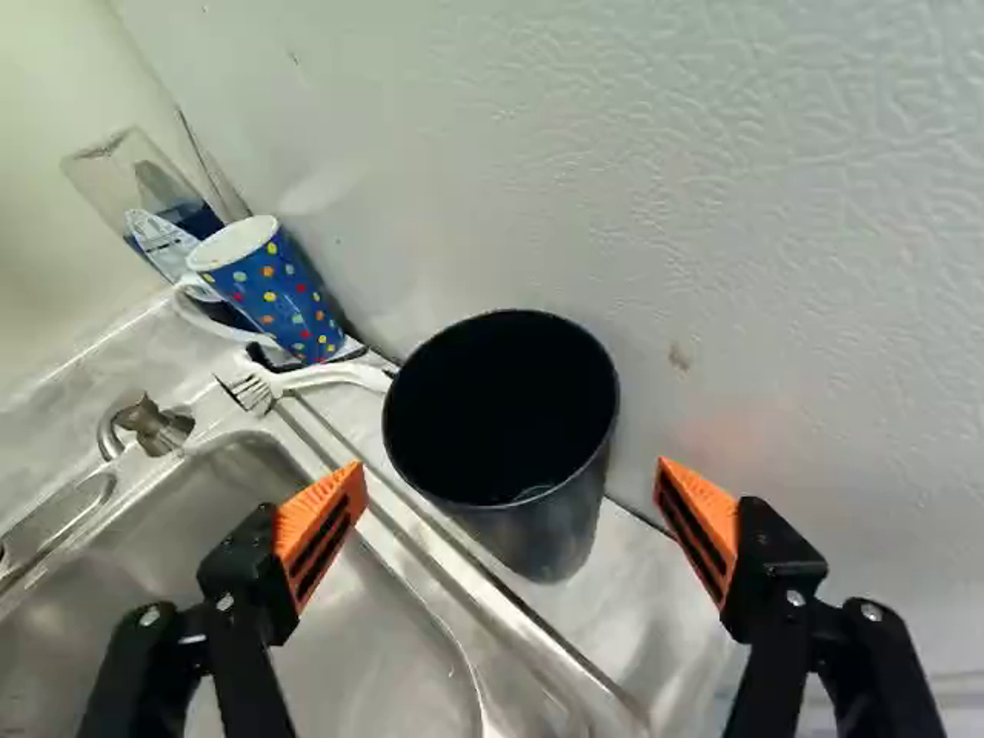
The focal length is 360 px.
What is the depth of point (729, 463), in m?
0.157
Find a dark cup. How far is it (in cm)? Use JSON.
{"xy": [500, 411], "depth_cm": 19.6}
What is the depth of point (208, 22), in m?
0.198
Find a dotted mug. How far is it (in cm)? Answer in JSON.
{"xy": [248, 260], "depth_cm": 32.0}
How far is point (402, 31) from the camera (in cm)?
12.0
